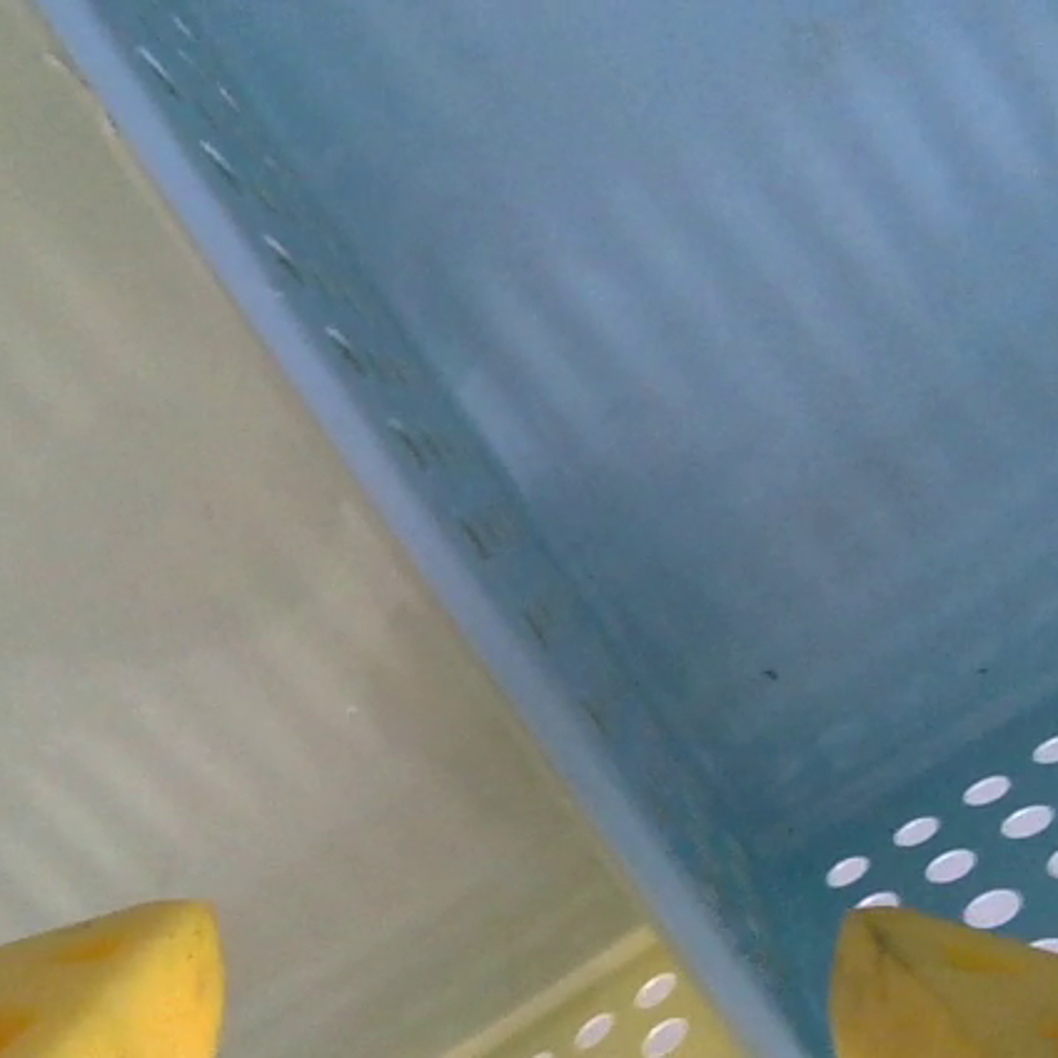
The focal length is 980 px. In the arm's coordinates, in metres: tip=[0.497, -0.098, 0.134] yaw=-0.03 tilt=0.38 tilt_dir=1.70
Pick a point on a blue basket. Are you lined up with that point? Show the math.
Blue basket: pixel (814, 373)
Spot straight below the gripper: (558, 713)
Gap right in the image ~ 0.050 m
Gap up in the image ~ 0.071 m
Image right, in the arm's axes = (cos(yaw), sin(yaw)) = (cos(-0.03), sin(-0.03)) = (1.000, -0.030)
Image up, in the arm's axes = (-sin(yaw), cos(yaw)) = (0.030, 1.000)
Move = gap right * image right + gap up * image up = 0.050 * (1.000, -0.030) + 0.071 * (0.030, 1.000) = (0.052, 0.069) m
Goal = tip + move = (0.497, -0.098) + (0.052, 0.069) = (0.549, -0.029) m
Distance to move = sqrt(0.052**2 + 0.069**2) = 0.086 m
Lined up (within 0.02 m)? 0.086 >= 0.02, so no
